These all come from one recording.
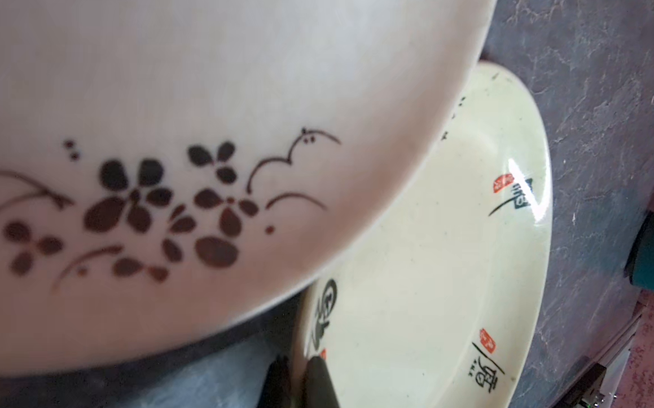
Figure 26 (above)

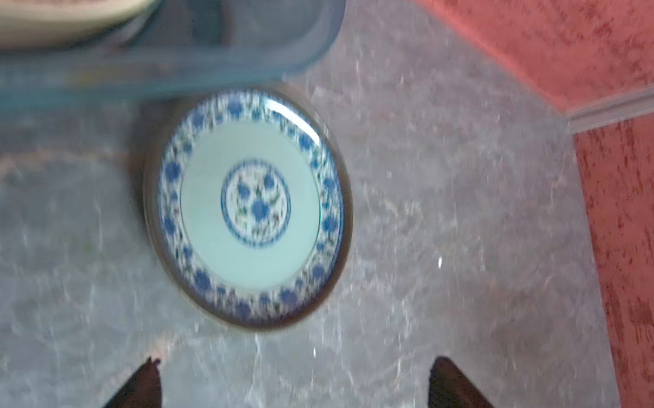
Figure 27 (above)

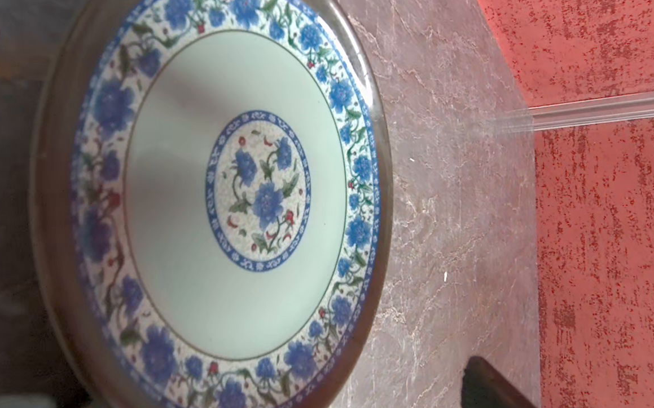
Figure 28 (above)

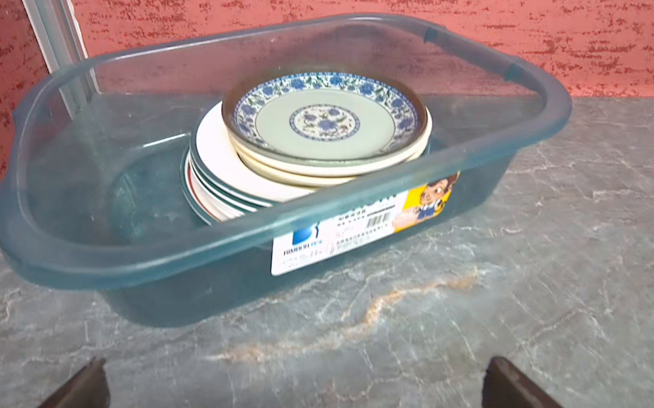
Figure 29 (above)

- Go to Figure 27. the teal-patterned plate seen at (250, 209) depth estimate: 247 millimetres
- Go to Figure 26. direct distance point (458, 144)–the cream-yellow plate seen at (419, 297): 56 millimetres
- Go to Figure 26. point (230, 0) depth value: 70 millimetres
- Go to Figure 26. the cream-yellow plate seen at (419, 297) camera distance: 154 millimetres
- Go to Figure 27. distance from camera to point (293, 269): 260 millimetres
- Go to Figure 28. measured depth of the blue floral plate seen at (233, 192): 125 millimetres
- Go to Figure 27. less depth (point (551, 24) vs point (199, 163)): point (199, 163)
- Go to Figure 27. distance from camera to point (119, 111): 200 millimetres
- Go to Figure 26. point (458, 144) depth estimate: 143 millimetres
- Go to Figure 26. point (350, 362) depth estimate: 131 millimetres
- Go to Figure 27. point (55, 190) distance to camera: 177 millimetres
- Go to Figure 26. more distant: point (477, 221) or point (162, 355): point (477, 221)
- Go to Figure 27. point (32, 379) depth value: 165 millimetres
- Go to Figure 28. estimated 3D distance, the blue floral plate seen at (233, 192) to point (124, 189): 37 millimetres
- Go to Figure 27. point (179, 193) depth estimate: 215 millimetres
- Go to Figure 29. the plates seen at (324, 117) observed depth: 295 millimetres
